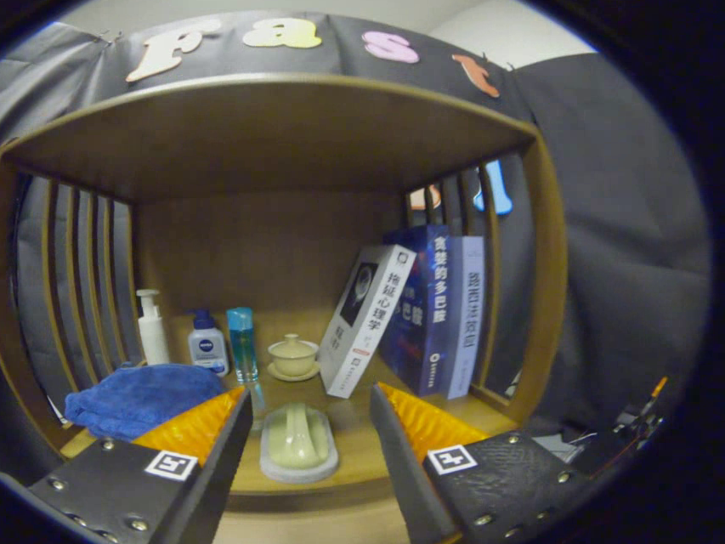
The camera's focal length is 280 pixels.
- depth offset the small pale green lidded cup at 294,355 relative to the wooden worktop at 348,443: 13 cm.
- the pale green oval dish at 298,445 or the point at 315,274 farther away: The point at 315,274.
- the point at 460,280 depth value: 33 cm.
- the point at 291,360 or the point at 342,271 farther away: The point at 342,271.
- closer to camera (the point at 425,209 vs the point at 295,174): The point at 295,174.
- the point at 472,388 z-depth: 34 cm.
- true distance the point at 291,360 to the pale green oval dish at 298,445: 20 cm.
